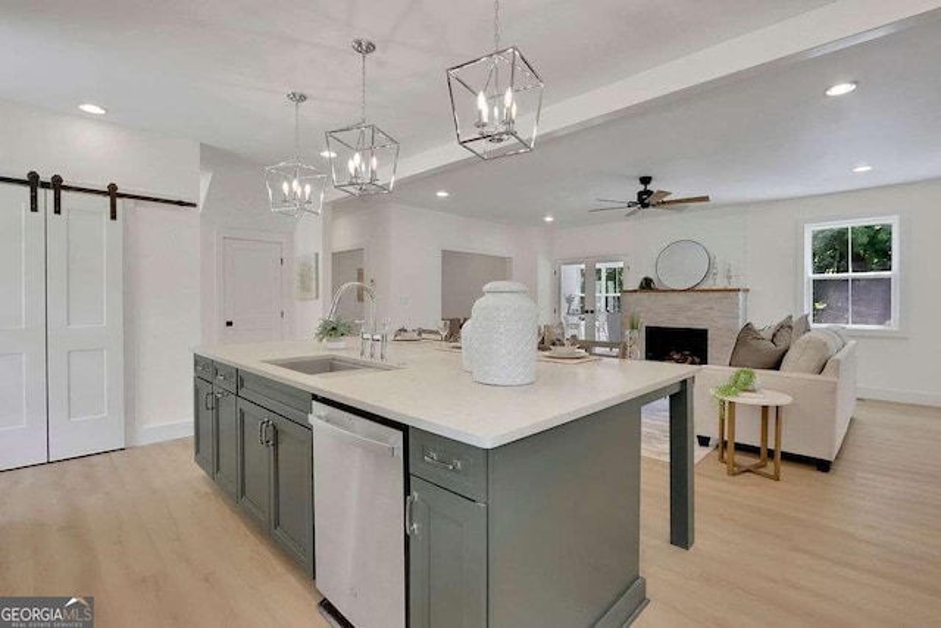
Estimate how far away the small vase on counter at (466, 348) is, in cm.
185.1
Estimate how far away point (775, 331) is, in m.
3.758
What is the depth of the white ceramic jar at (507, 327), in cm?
160.2
